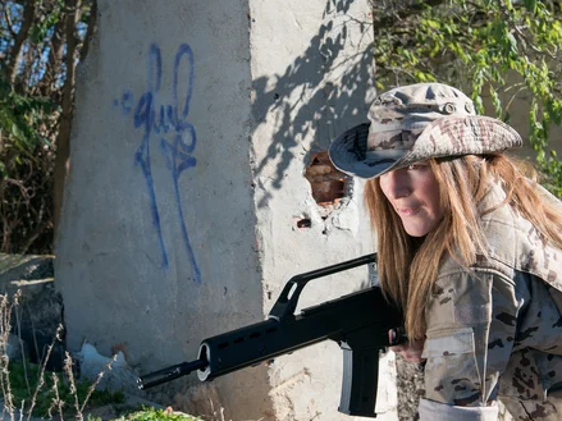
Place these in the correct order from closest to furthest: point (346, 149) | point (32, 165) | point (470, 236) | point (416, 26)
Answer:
point (470, 236), point (346, 149), point (416, 26), point (32, 165)

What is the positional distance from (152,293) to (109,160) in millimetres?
705

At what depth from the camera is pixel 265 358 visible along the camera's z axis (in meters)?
2.03

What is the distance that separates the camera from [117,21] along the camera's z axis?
3.66m

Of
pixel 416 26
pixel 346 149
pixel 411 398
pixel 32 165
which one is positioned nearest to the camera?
pixel 346 149

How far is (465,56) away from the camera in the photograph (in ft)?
13.5

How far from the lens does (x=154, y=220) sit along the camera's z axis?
347 centimetres

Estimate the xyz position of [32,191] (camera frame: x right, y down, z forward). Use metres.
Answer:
(-2.05, -0.16, 6.44)

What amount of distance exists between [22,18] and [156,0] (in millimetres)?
2806

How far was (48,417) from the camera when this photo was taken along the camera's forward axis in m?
3.17

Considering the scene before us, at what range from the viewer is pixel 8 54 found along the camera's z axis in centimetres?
586

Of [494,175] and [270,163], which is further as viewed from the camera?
[270,163]

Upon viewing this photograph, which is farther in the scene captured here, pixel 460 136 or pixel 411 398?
pixel 411 398

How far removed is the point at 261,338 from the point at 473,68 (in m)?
2.77

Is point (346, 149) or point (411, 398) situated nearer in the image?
point (346, 149)

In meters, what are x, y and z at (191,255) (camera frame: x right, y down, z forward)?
(-0.38, 0.19, 3.28)

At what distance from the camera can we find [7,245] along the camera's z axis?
242 inches

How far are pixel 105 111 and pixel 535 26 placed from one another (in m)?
2.17

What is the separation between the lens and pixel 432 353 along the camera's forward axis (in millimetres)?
1736

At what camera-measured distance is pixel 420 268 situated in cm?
181

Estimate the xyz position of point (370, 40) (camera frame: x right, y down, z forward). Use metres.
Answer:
(0.39, -0.74, 3.42)

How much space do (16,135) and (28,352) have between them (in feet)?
4.15

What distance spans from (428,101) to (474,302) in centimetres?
48
